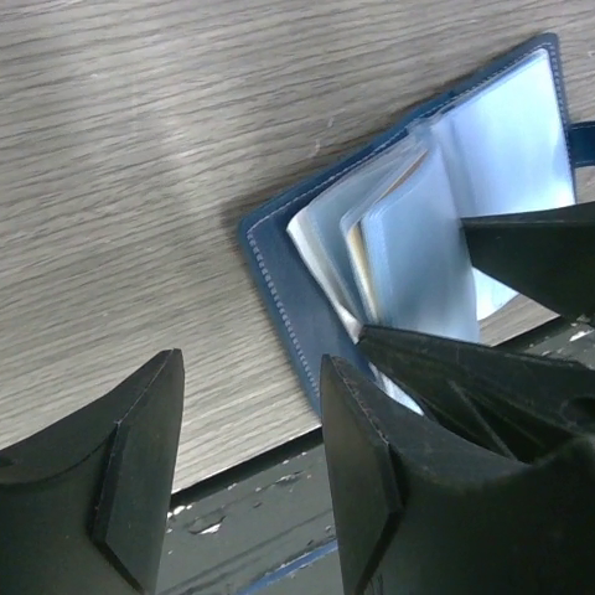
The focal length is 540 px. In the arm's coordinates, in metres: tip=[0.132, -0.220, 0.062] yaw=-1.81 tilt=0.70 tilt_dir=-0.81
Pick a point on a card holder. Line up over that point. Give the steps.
Card holder: pixel (315, 334)
Spot straight below the gripper: (192, 312)
Gap right in the image ≈ 0.049 m
Gap up in the image ≈ -0.014 m
Image right, in the arm's axes = (cos(yaw), sin(yaw)) = (cos(-1.81), sin(-1.81)) = (-0.237, -0.972)
Image up, in the arm's axes = (-sin(yaw), cos(yaw)) = (0.972, -0.237)
Move = gap right · image right + gap up · image up = 0.049 · (-0.237, -0.972) + (-0.014) · (0.972, -0.237) = (-0.025, -0.044) m
Target = tip + move = (0.132, -0.220) + (-0.025, -0.044) = (0.107, -0.264) m
Distance to move = √((-0.025)² + (-0.044)²) = 0.051 m
Lined up before moving (within 0.02 m)? 0.051 ≥ 0.02, so no
